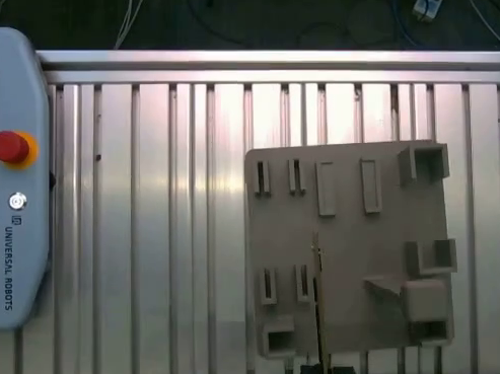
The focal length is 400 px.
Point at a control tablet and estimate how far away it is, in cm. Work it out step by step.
Pixel: (8, 183)
Edges: (14, 29), (14, 327)
Size in pixels = 327 - 29 = 298 px
Real size ≈ 28.7 cm
Depth = focal length × real size / size in pixels = 400 × 28.7 / 298 = 38.5 cm
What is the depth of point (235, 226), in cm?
42.2
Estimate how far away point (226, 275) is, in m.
0.419
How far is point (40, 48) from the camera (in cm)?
125.6
